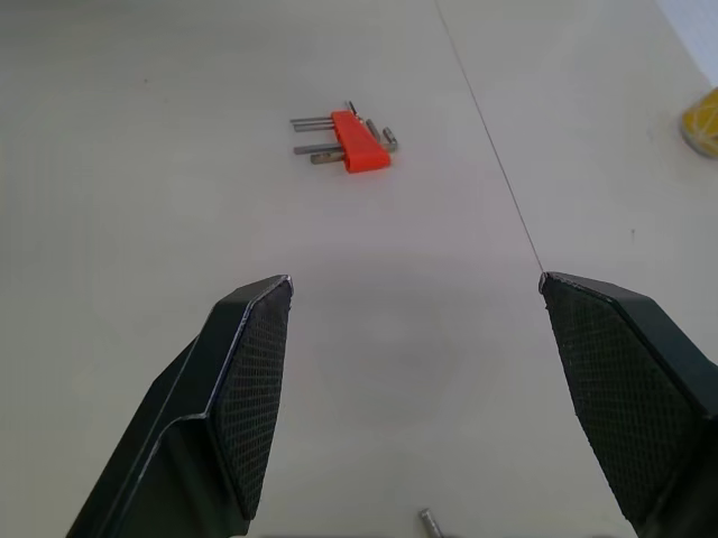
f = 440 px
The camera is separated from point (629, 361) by 3 inches.
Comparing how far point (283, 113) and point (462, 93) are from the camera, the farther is point (462, 93).
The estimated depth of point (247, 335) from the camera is 3 inches.
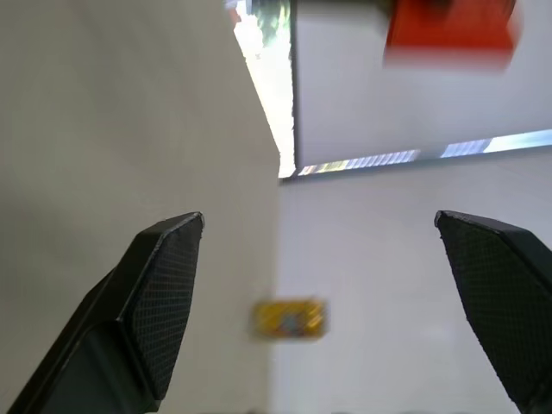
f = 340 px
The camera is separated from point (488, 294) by 3 inches.
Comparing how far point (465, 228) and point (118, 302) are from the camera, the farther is point (465, 228).
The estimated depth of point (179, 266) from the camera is 3 inches.
